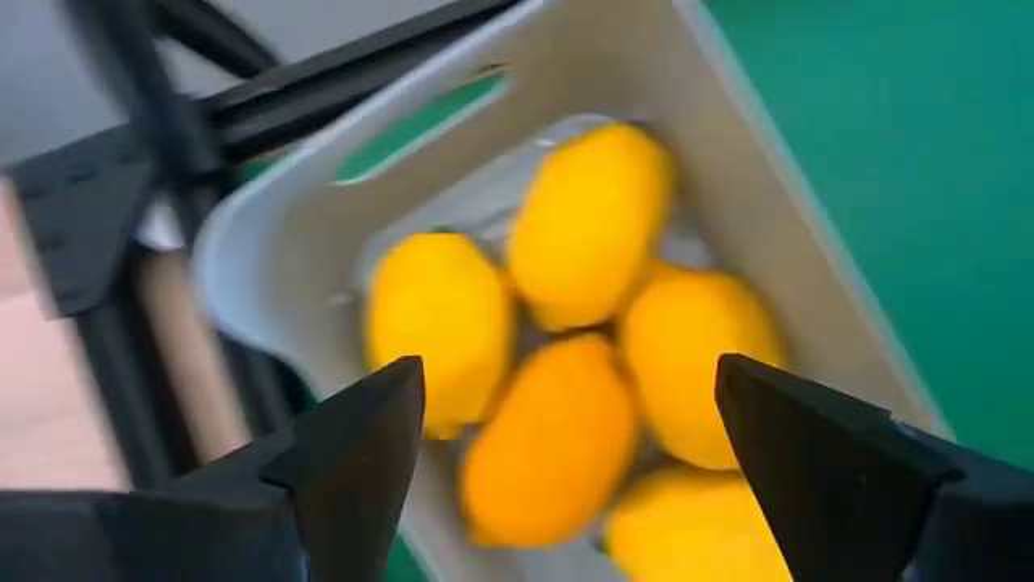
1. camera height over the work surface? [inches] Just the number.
8.2
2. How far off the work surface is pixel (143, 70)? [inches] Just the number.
1.2
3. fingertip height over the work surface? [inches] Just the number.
3.9
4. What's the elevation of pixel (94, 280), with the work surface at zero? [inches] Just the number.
1.0
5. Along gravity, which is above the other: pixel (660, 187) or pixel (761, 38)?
pixel (660, 187)
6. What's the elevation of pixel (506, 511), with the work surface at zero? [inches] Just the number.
1.6
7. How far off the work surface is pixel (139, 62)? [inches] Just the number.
1.2
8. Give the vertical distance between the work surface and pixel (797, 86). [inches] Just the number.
0.0
